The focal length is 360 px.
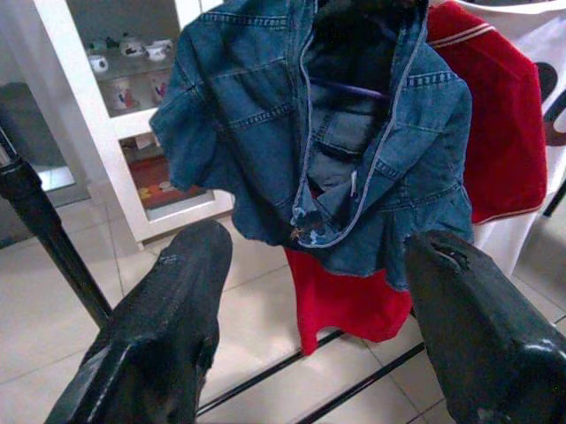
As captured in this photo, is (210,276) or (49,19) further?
(49,19)

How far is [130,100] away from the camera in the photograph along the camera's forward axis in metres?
1.00

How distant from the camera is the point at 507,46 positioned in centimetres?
38.0

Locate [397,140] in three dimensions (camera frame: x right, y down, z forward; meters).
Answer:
(0.117, -0.079, 0.378)

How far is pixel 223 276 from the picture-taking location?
0.09 m

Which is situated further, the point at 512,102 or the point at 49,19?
the point at 49,19

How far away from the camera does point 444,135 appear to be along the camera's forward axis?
0.39m

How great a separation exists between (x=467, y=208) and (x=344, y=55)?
24.1 centimetres

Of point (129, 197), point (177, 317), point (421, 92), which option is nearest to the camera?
point (177, 317)

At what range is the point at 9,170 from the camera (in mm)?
303

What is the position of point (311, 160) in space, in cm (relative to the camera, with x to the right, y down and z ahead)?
(3.4, -7.3, 48.4)

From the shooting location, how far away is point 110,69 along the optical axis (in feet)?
3.07

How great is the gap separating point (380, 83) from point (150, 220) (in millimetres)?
946

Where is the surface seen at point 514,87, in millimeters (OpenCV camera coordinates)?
(253, -142, 397)

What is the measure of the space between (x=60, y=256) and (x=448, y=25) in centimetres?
48.0

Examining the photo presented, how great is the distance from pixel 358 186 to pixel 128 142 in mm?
860

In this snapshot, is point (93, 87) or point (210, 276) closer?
point (210, 276)

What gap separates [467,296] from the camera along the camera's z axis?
0.07 metres

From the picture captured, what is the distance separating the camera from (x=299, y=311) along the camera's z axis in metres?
0.78

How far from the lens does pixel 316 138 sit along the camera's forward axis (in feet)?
1.52

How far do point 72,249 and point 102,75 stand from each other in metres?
0.71

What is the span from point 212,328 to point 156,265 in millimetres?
21

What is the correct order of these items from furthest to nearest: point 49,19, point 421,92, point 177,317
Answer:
point 49,19 → point 421,92 → point 177,317
